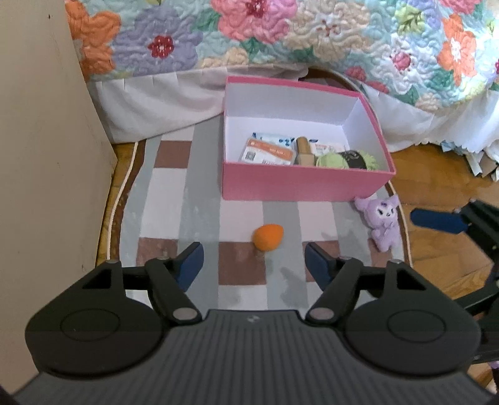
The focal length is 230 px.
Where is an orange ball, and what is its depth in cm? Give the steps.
Pixel: (267, 236)
Endpoints: (253, 232), (281, 241)
Size in pixels = √((281 − 253)² + (241 − 232)²) = 29 px
Physical size ≈ 4.3 cm
Depth = focal length × physical size ÷ size in pixels = 230 × 4.3 ÷ 29 = 34.1 cm
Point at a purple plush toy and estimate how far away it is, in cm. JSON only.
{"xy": [380, 212], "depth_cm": 37.9}
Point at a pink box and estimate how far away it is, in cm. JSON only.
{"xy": [286, 108], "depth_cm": 46.9}
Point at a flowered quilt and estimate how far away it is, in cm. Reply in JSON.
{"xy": [414, 40], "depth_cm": 27.2}
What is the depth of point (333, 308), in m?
0.061
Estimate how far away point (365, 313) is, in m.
0.057
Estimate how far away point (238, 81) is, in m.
0.398
